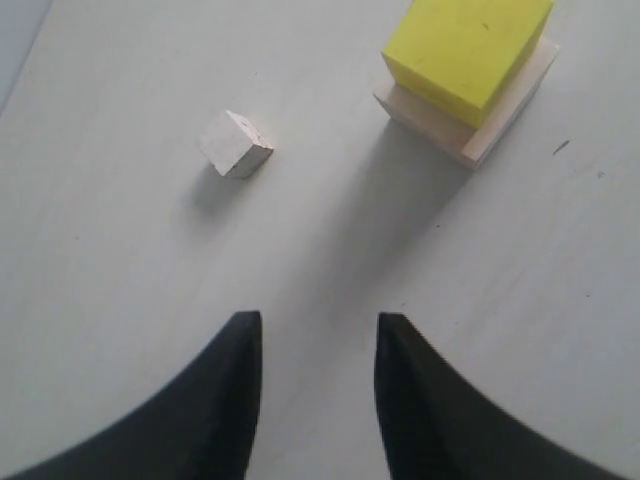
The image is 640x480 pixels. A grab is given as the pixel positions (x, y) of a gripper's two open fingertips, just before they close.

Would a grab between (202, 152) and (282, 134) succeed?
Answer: Yes

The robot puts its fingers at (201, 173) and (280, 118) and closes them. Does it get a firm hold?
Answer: Yes

